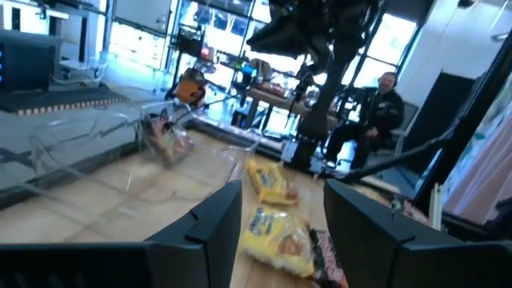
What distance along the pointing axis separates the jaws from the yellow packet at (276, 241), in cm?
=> 21.3 cm
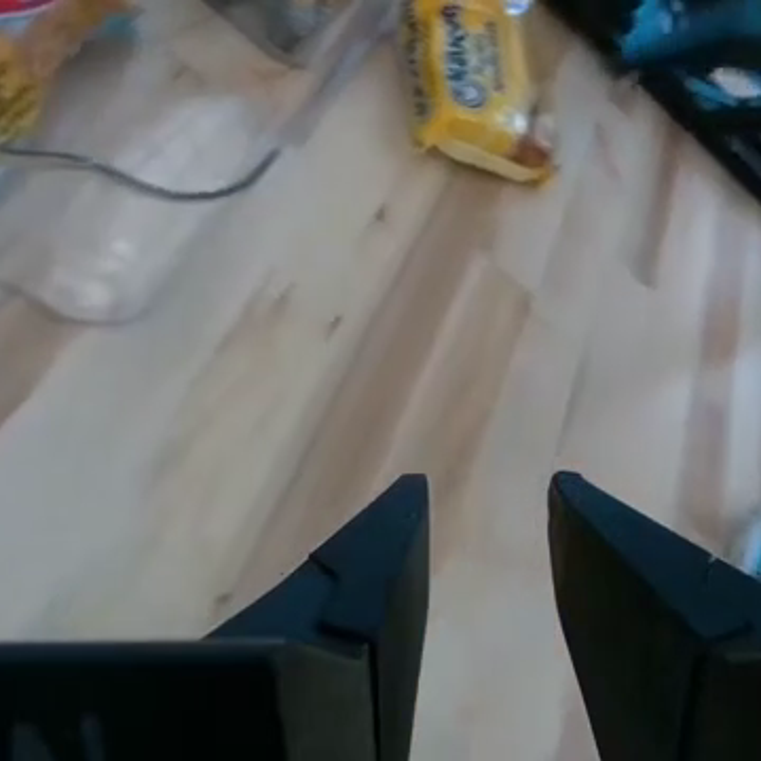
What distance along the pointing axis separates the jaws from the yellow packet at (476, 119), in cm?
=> 32.1 cm
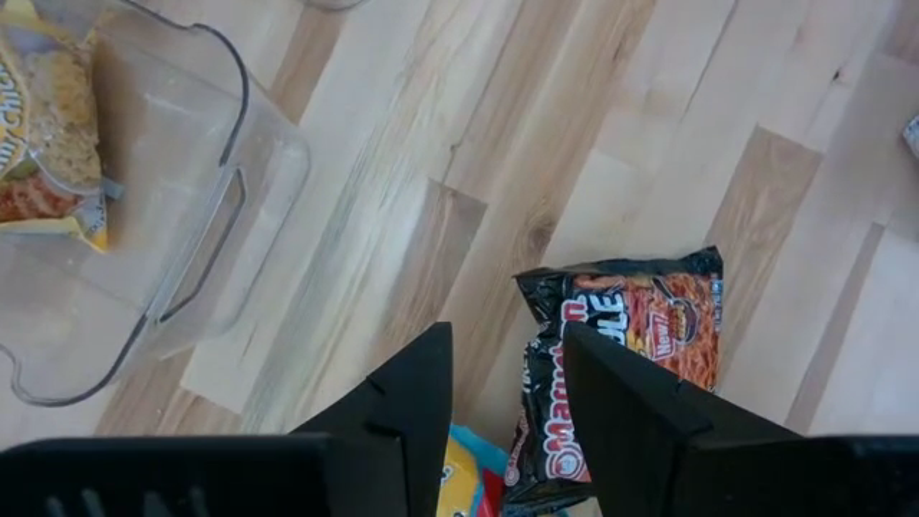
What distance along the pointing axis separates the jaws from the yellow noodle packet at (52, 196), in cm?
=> 15.2 cm
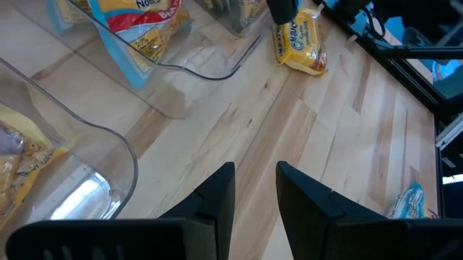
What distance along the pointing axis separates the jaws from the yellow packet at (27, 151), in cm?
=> 7.1 cm
